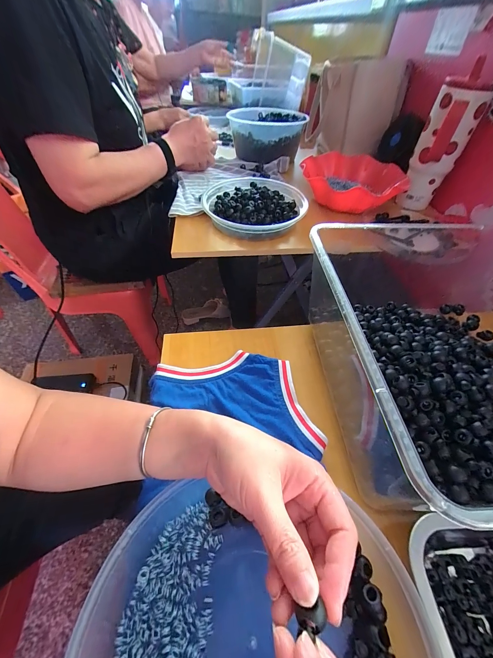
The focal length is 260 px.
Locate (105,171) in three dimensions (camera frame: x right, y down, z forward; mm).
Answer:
(-270, -302, 497)

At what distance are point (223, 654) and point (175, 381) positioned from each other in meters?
0.231

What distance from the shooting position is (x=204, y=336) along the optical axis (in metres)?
0.386

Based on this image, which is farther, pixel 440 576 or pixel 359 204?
pixel 359 204

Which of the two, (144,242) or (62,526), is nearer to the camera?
(62,526)

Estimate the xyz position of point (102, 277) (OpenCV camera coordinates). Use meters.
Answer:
(-0.375, -0.135, 0.674)

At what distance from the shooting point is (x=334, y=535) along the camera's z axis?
158 millimetres

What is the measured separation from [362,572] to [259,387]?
18.5cm

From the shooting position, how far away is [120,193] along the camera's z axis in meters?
0.530

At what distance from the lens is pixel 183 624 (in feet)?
0.625

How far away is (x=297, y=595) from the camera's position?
13.5cm

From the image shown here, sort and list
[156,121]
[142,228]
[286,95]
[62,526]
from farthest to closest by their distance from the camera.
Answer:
[286,95] > [156,121] > [142,228] > [62,526]

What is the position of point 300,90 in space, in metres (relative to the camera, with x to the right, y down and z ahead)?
(0.346, -1.532, 1.666)

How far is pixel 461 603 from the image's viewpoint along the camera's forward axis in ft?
0.661

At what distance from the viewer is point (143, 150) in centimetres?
55.5

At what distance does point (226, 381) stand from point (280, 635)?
22.5 cm

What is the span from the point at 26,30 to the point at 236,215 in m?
0.447

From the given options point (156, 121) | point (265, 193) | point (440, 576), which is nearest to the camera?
point (440, 576)

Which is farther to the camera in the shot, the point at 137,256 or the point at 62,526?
the point at 137,256

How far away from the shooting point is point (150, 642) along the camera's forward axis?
7.26 inches

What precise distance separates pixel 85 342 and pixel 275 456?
43.12 inches

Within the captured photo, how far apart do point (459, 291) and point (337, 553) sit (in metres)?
0.686

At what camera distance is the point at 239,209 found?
52.2 cm
